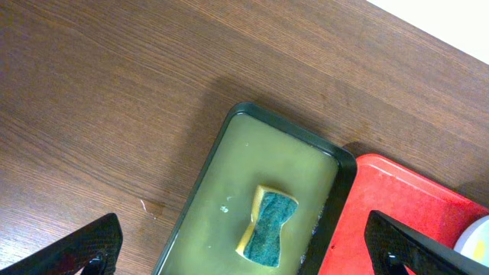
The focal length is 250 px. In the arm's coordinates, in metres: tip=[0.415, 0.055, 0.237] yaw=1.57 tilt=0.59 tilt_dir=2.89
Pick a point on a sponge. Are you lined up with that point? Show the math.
Sponge: pixel (273, 206)
Spot straight below the gripper: (215, 183)
Error right in the picture ≈ 0.074 m
Error up in the picture ≈ -0.029 m
Picture right, in the arm's axes = (cos(yaw), sin(yaw)) = (cos(1.57), sin(1.57)) = (0.001, 1.000)
Picture up, in the arm's axes = (-sin(yaw), cos(yaw)) = (-1.000, 0.001)
Move = error right * picture right + error up * picture up = 0.074 * (0.001, 1.000) + (-0.029) * (-1.000, 0.001) = (0.029, 0.074) m
Goal = tip + move = (0.415, 0.055) + (0.029, 0.074) = (0.444, 0.129) m
Length of the move = sqrt(0.029^2 + 0.074^2) = 0.079 m
Lined up (within 0.02 m)? 0.079 >= 0.02, so no
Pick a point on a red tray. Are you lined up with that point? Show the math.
Red tray: pixel (391, 190)
Spot straight below the gripper: (215, 183)
Error right in the picture ≈ 0.269 m
Error up in the picture ≈ -0.014 m
Picture right, in the arm's axes = (cos(yaw), sin(yaw)) = (cos(1.57), sin(1.57)) = (0.001, 1.000)
Picture up, in the arm's axes = (-sin(yaw), cos(yaw)) = (-1.000, 0.001)
Move = error right * picture right + error up * picture up = 0.269 * (0.001, 1.000) + (-0.014) * (-1.000, 0.001) = (0.014, 0.269) m
Goal = tip + move = (0.415, 0.055) + (0.014, 0.269) = (0.429, 0.324) m
Length of the move = sqrt(0.014^2 + 0.269^2) = 0.269 m
Lined up (within 0.02 m)? 0.269 >= 0.02, so no
